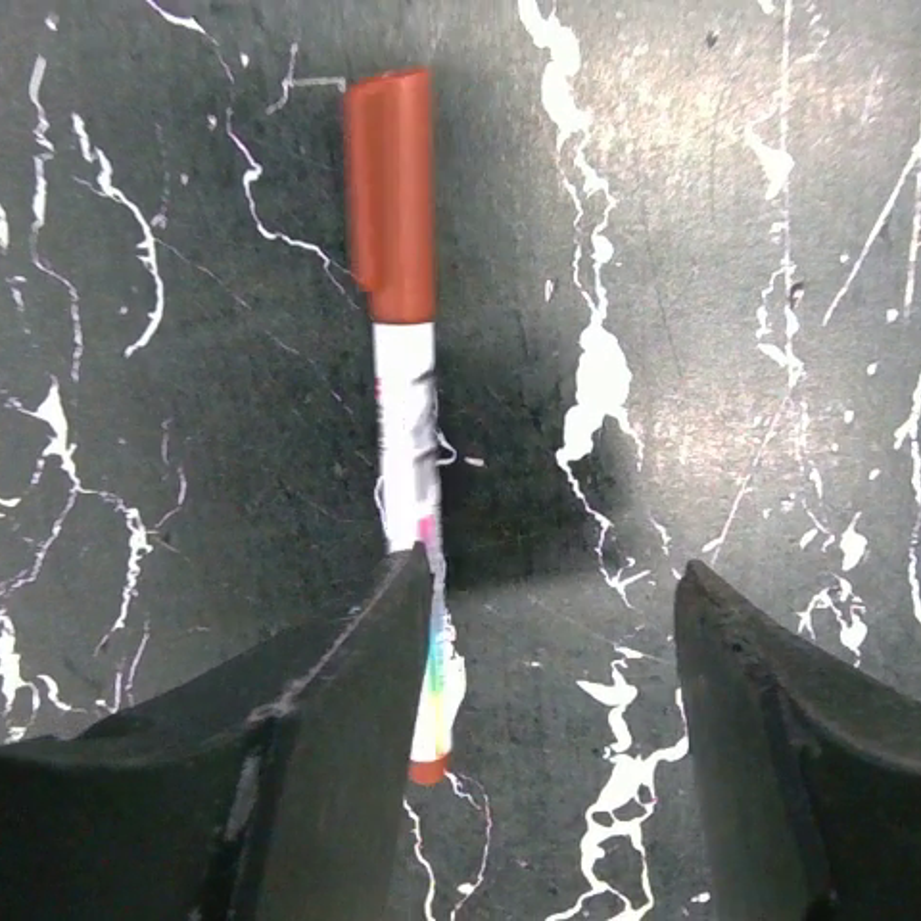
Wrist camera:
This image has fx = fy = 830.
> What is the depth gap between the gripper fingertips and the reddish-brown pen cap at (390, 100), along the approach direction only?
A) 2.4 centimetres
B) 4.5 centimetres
B) 4.5 centimetres
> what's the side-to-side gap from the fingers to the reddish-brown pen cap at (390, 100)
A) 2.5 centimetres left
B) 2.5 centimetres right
A) 2.5 centimetres left
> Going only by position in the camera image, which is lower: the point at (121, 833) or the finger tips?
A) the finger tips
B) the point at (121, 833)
B) the point at (121, 833)
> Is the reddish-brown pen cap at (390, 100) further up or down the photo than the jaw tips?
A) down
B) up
B) up
